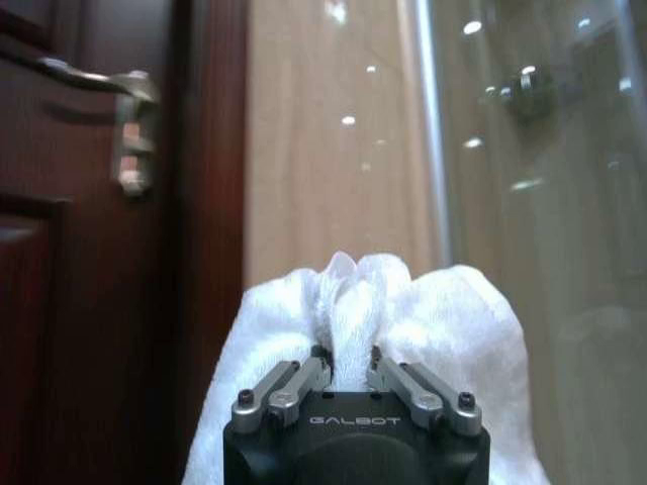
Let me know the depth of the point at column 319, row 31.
The point at column 319, row 31 sits about 640 millimeters away.
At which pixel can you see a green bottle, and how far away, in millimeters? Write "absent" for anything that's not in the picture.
absent
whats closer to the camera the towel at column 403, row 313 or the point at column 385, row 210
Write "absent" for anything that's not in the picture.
It's the towel at column 403, row 313.
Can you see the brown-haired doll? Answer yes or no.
No
